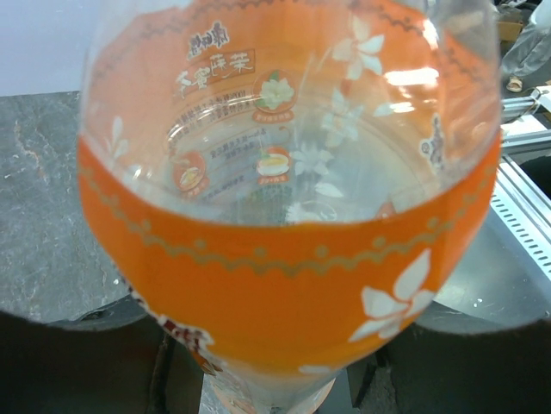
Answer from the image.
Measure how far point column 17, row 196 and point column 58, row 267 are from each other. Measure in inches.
The distance is about 6.4in.
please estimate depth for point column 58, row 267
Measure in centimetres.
It's roughly 46.0cm from the lens.
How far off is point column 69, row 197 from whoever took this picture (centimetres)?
Its depth is about 53.4cm.
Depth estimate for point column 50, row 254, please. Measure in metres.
0.471m from the camera.
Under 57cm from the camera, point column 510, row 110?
no
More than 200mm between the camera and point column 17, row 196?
yes
